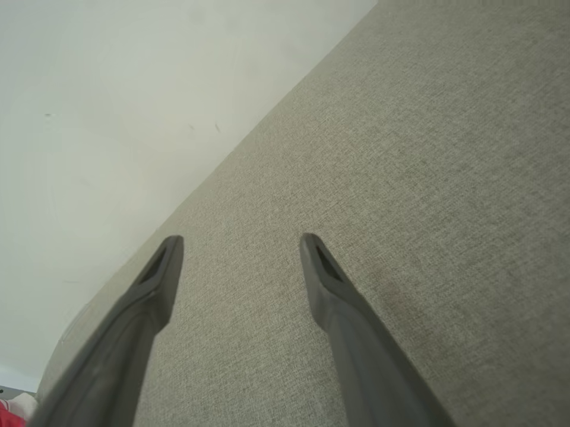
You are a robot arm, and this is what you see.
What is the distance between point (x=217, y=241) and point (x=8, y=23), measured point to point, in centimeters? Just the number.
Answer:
45.7
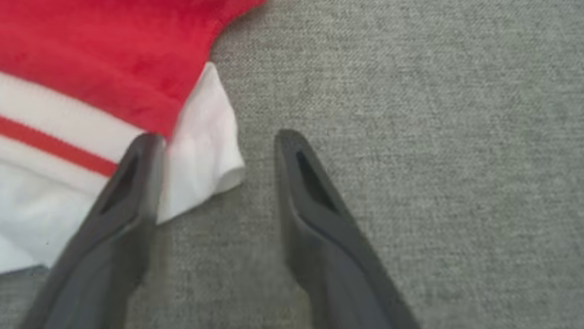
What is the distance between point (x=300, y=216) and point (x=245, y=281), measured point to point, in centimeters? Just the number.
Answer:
2.5
